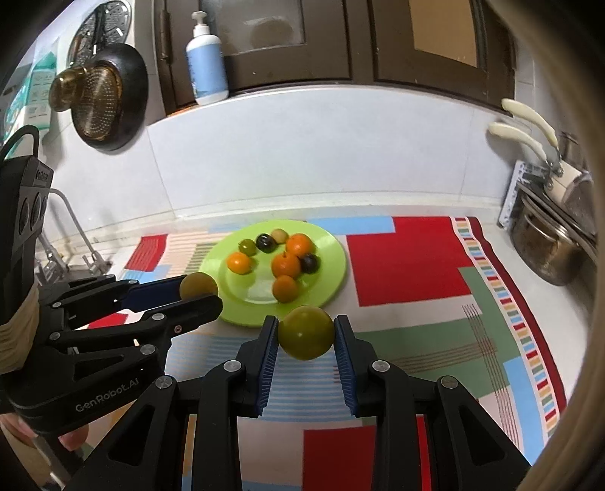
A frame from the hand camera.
In the real scene, pixel <262, 386> and the yellow-green fruit seen at <304, 332> are separated by 1.5 inches, point to point.
The straight-line distance between pixel <195, 190> and pixel <307, 358> is 15.4 inches.
The range from the camera to pixel <262, 386> is 2.9 inches.
